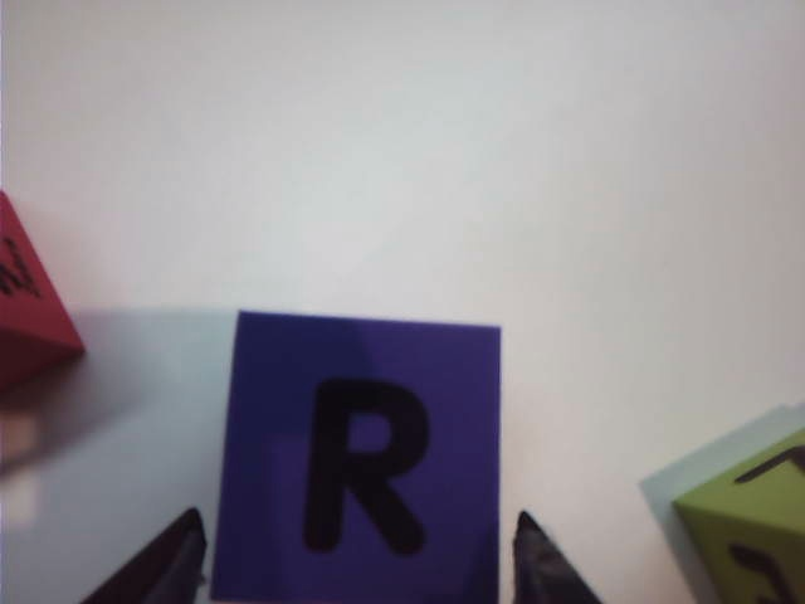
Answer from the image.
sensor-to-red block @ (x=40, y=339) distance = 0.132 m
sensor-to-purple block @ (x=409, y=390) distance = 0.104 m
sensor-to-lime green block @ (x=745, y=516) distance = 0.127 m
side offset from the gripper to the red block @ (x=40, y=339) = left: 0.077 m
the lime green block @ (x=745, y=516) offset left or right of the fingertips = right: 0.083 m
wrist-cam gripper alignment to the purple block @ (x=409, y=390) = right: 0.008 m, up: 0.015 m
